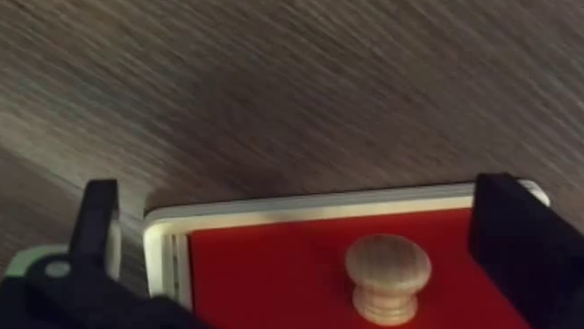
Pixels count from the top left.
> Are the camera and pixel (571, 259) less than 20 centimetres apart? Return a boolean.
True
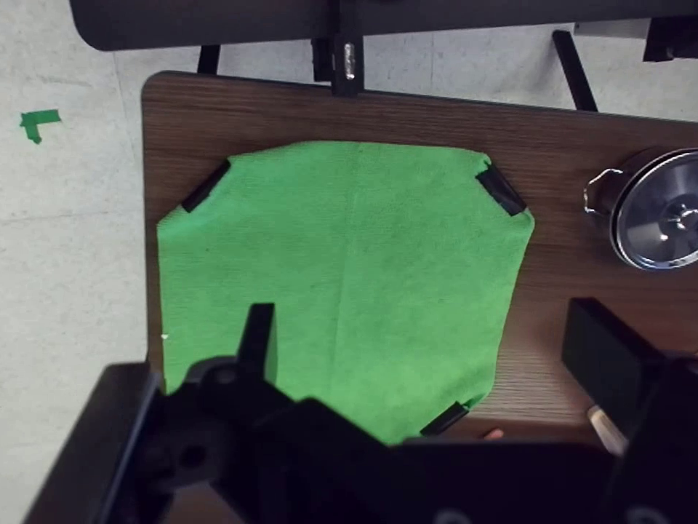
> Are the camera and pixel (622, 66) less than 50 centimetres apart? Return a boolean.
False
